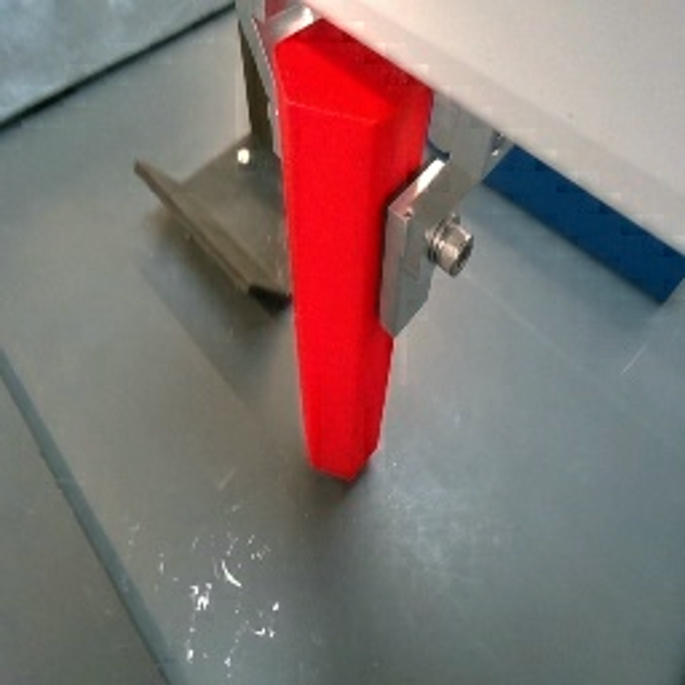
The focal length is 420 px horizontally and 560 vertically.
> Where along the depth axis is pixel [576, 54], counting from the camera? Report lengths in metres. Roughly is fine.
Looks like 0.06 metres.
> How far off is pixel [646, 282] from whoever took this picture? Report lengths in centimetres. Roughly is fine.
It's 28 centimetres away.
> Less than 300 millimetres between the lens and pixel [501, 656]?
Yes
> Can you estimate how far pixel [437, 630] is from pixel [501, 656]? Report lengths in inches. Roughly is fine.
Best guess: 1 inch.
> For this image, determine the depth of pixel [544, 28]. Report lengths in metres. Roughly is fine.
It's 0.06 metres away.
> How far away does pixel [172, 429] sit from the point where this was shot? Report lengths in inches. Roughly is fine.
Approximately 9 inches.
